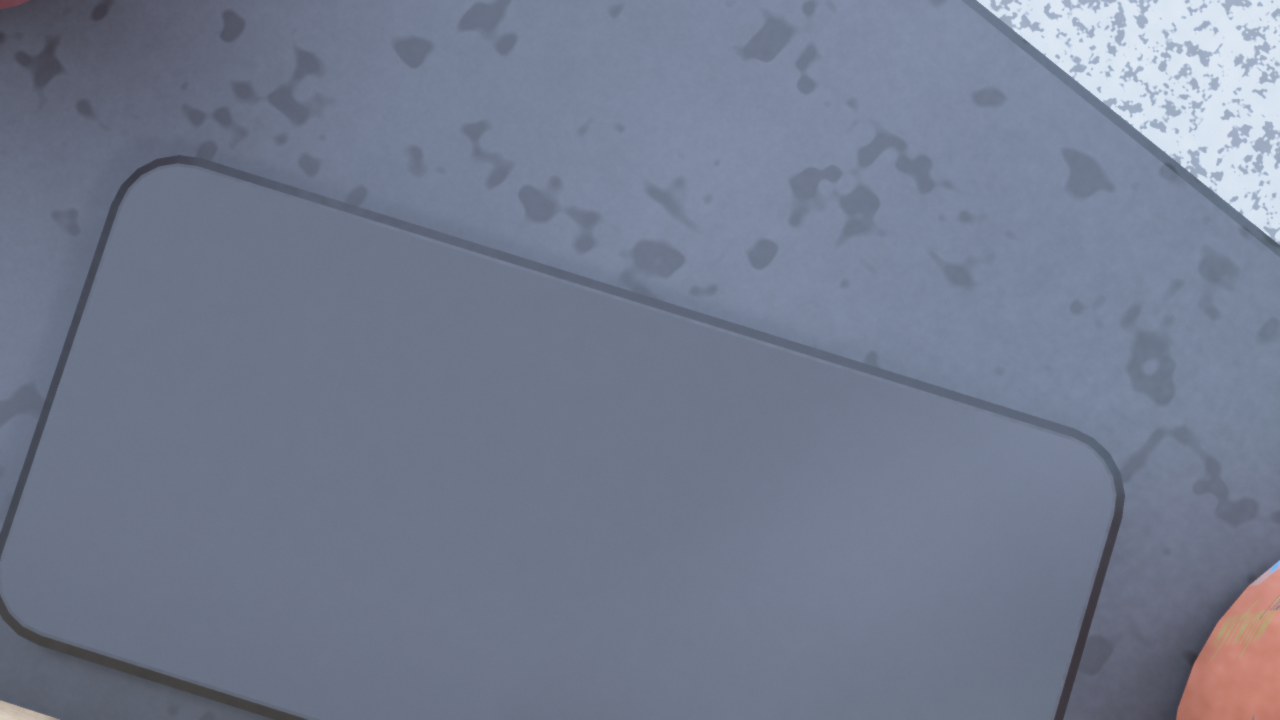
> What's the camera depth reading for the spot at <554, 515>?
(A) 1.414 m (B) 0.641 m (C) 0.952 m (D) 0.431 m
D
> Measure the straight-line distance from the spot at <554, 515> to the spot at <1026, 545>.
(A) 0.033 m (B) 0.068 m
B
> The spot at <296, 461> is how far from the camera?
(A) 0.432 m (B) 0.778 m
A
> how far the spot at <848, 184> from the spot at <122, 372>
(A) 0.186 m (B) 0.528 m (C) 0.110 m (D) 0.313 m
C
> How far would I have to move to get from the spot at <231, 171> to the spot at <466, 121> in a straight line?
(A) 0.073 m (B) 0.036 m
B
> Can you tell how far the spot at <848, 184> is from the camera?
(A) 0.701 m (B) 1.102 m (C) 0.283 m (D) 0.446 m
D
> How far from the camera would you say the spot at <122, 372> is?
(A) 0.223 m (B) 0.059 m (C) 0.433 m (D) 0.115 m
C
